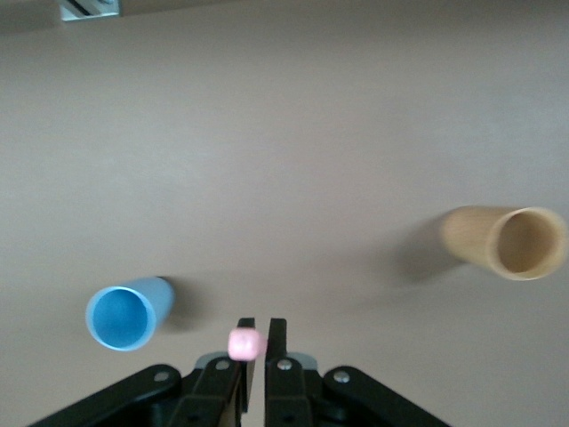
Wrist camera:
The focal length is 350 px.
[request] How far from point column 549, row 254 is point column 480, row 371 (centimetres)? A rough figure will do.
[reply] 23cm
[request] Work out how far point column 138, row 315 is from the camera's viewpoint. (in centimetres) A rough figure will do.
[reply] 48cm
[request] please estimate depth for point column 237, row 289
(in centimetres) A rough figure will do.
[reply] 51cm
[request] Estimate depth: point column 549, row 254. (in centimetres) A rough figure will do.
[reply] 37cm
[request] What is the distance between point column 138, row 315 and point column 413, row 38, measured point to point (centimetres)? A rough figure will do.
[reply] 55cm
